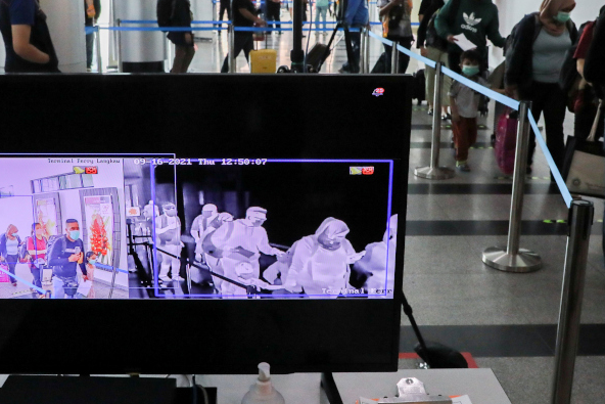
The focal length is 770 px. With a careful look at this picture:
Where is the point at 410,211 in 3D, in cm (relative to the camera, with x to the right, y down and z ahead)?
(79, 7, 566)

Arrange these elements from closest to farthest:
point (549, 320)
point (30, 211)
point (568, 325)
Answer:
point (30, 211) < point (568, 325) < point (549, 320)

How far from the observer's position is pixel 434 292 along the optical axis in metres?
4.25

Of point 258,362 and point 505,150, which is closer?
point 258,362

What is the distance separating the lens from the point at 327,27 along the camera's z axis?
20.6 m

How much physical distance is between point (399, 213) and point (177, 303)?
44 centimetres

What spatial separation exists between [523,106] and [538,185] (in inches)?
92.1

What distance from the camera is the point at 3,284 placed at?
142 cm

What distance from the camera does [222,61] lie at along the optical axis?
15507mm

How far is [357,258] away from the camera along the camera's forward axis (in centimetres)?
142

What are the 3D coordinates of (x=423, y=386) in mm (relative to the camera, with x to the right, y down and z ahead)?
(260, 395, 1687)

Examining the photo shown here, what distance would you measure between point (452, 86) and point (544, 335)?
3.65 meters

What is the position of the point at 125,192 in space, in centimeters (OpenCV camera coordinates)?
(-31, -2, 135)

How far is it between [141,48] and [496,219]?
27.0 feet

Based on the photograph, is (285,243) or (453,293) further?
(453,293)

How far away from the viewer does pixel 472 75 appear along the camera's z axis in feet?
22.3

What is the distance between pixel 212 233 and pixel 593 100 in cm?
484

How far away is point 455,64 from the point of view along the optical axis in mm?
7503

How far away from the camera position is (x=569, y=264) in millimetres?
2404

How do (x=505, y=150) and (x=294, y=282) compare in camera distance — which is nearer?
(x=294, y=282)

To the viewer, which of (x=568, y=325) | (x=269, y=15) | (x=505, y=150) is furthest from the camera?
(x=269, y=15)

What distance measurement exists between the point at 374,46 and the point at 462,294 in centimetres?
1541

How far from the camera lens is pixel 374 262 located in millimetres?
1429
